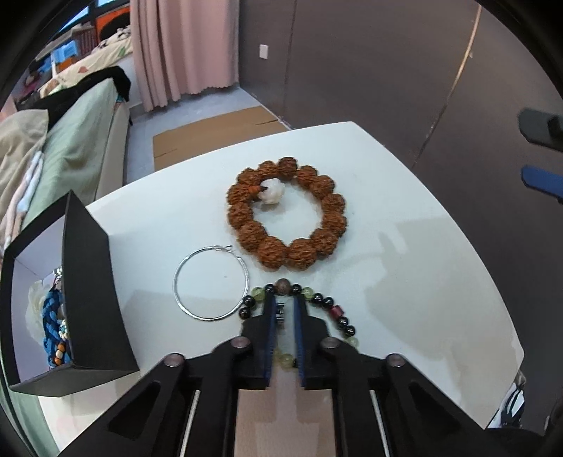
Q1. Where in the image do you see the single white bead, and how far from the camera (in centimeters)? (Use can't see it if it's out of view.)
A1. x=273, y=192, 14.9cm

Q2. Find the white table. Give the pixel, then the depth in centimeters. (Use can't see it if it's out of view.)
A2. x=405, y=281, 13.8cm

